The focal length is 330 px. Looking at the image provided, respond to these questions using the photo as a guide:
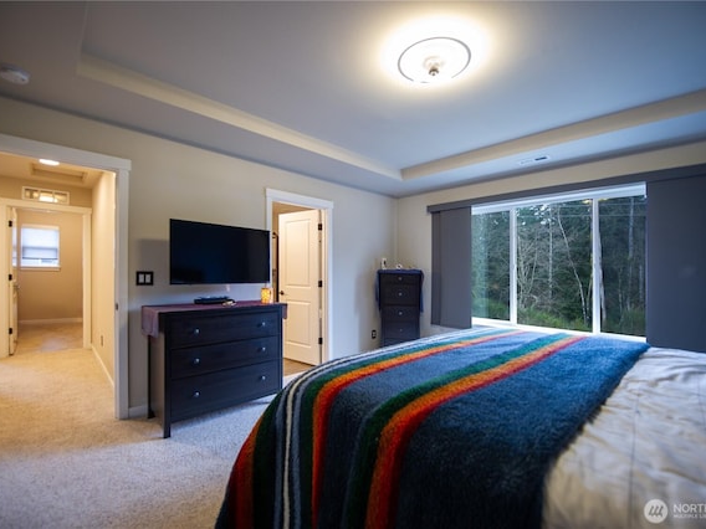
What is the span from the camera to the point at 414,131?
9.83 feet

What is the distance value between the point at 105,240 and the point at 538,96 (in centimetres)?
448

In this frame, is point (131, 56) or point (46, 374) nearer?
point (131, 56)

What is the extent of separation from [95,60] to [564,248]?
4.34m

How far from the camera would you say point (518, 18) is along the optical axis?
5.38 feet

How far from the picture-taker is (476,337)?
6.74ft

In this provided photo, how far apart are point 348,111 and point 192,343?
217 centimetres

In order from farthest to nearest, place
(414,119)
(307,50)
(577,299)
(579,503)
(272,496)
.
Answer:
(577,299) > (414,119) > (307,50) > (272,496) > (579,503)

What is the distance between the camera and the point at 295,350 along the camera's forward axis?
4544 millimetres

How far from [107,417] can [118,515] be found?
53.2 inches

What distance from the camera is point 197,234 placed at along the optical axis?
9.33 feet

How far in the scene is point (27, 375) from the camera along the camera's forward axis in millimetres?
3762

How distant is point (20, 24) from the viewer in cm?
161

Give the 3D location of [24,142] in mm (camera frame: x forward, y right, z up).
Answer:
(2304, -2225, 830)

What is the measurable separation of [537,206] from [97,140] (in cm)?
434

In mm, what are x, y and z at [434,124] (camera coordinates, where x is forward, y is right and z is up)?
(2866, 712, 1215)

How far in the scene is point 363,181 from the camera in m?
4.19

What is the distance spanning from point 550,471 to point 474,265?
3762 millimetres

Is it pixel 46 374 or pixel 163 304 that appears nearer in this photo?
pixel 163 304

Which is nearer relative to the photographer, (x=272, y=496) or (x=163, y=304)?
(x=272, y=496)

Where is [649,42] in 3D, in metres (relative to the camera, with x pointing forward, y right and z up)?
(1.79, 1.63, 1.22)

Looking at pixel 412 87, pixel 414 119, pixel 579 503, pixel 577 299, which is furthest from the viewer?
pixel 577 299

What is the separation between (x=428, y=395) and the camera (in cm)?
109
